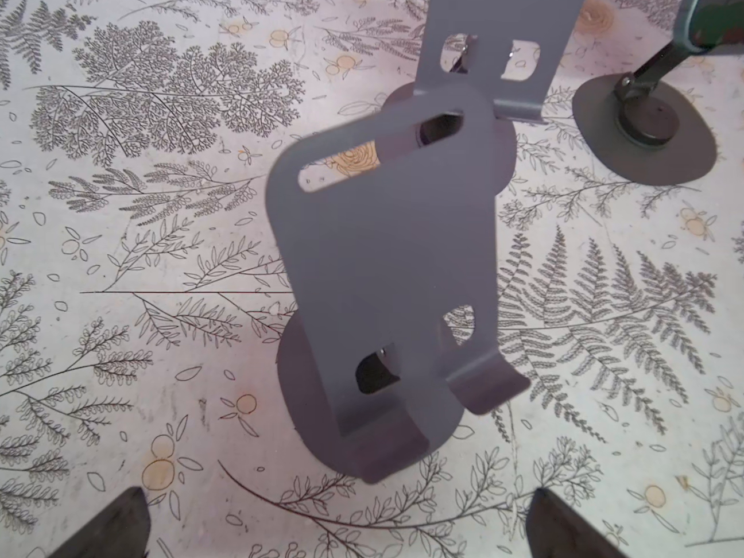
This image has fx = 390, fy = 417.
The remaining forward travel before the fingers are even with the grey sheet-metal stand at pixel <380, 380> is 3 centimetres.
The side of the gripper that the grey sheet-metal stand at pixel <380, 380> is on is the right.
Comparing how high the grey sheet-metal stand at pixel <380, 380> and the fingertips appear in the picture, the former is higher.
